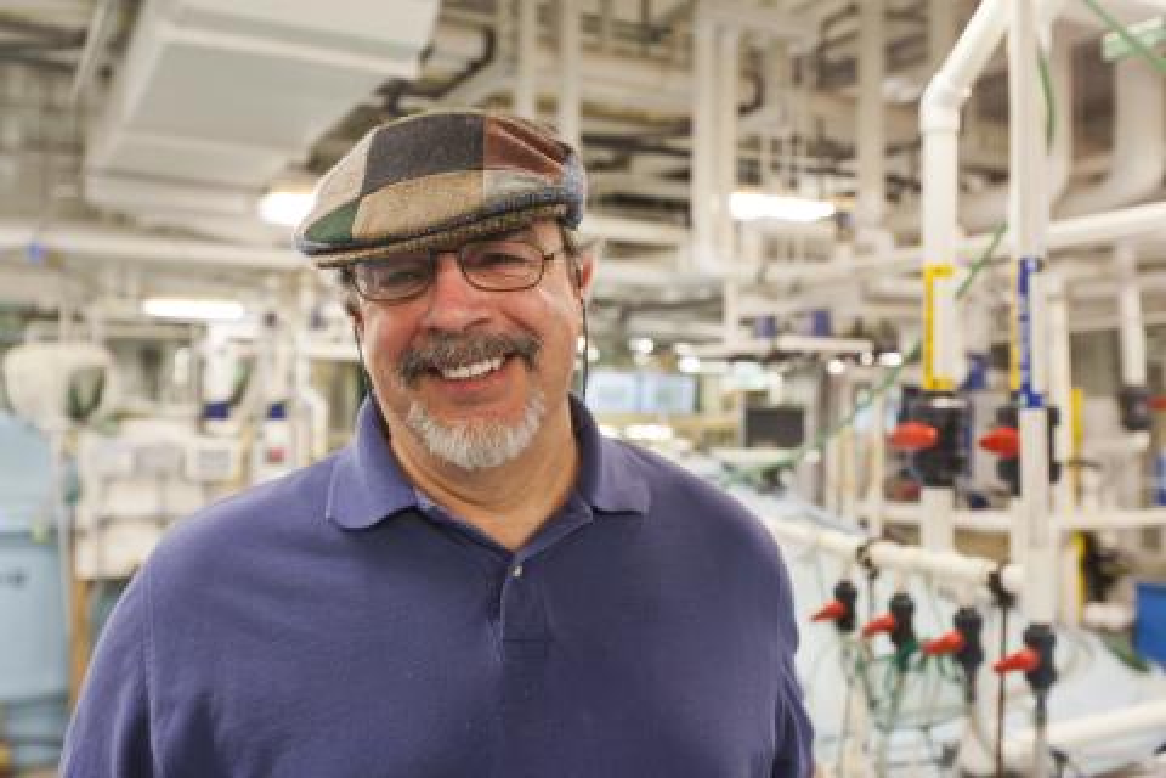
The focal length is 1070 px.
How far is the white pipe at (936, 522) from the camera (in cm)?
207.6
